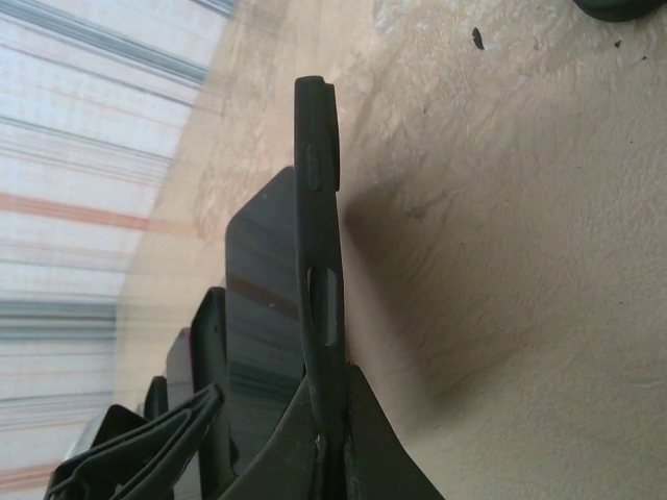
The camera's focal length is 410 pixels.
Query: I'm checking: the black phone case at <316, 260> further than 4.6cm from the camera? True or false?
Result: True.
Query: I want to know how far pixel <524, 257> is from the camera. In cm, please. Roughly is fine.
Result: Looks like 12cm.
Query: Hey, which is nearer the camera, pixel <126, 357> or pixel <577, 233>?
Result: Should be pixel <577, 233>.
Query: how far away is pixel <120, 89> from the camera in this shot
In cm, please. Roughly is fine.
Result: 43cm or so.
